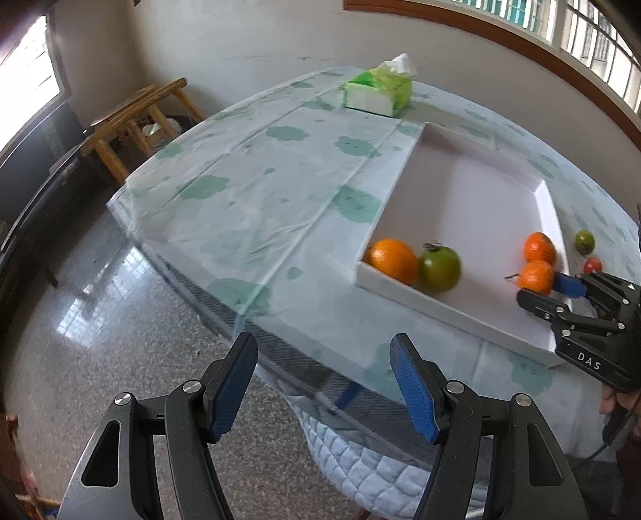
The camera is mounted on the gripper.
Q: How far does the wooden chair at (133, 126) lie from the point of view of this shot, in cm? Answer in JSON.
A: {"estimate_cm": 49.7}
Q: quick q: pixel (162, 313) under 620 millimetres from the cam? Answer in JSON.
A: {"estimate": false}
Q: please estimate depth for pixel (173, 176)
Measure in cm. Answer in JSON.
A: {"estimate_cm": 28.7}
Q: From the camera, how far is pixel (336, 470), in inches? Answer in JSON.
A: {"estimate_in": 13.4}
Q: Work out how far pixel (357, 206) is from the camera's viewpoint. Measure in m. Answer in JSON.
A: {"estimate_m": 0.245}
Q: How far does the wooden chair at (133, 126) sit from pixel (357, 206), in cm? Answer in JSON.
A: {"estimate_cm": 70.9}
